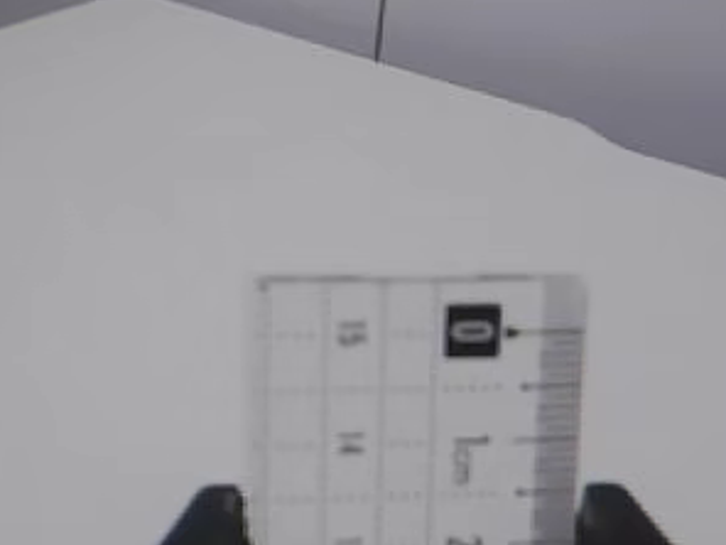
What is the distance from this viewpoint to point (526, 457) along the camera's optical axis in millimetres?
113

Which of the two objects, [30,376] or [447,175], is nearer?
[30,376]

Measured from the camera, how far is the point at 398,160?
0.75 meters

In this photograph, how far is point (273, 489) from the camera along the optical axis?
0.12m

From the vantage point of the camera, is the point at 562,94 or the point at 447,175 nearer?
the point at 447,175

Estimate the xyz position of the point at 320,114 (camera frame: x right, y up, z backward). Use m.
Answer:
(-0.029, 0.107, -0.812)

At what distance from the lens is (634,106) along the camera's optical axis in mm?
901

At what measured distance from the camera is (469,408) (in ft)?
0.37

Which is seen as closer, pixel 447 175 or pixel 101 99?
pixel 447 175

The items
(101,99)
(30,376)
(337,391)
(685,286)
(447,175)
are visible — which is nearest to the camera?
(337,391)

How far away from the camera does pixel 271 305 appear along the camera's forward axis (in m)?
0.11

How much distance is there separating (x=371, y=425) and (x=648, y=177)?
2.208ft

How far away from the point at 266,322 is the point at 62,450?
38.3 cm

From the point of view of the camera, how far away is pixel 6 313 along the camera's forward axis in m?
0.56

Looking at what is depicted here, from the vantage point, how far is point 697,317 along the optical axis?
0.60m

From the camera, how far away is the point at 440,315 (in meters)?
0.11

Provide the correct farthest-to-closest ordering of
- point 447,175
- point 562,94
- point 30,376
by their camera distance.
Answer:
point 562,94, point 447,175, point 30,376

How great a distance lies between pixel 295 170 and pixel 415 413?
2.038 feet

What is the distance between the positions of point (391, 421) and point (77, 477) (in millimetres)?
371

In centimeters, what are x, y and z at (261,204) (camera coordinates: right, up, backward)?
(-5.7, 3.8, -68.3)

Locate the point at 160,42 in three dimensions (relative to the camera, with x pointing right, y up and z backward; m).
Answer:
(-0.152, 0.173, -0.914)

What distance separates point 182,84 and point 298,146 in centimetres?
12.4
